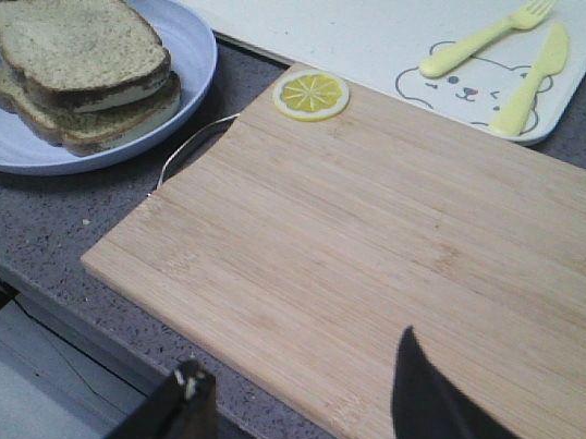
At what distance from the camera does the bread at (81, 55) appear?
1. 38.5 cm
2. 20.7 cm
1

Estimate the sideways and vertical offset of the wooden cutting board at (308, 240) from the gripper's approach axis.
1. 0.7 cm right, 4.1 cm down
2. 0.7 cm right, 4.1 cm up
1

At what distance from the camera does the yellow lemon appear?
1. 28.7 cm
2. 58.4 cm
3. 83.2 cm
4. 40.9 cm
4

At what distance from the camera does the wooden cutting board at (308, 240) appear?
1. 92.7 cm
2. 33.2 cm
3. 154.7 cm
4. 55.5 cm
2

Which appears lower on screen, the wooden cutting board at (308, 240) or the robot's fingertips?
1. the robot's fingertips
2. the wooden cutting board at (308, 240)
1

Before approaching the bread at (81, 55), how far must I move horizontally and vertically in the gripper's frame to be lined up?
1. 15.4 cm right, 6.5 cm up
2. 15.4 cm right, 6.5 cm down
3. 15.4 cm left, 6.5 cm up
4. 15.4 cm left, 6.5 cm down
3

